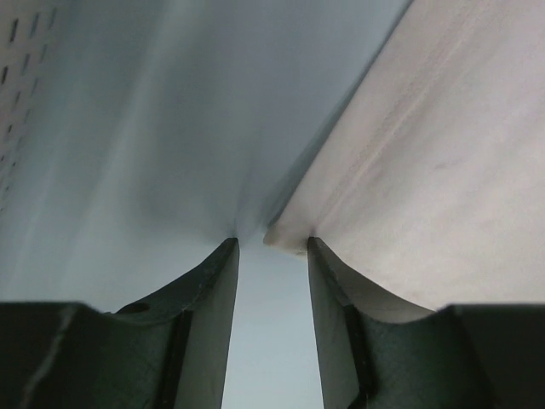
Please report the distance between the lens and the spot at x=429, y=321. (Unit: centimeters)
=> 3.9cm.
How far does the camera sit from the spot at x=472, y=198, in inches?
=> 5.4in.
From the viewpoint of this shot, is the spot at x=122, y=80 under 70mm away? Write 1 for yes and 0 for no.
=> 0
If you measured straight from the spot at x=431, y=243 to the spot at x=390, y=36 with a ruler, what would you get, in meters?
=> 0.088m.
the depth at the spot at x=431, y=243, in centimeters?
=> 14.8cm.
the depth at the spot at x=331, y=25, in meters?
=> 0.111m.
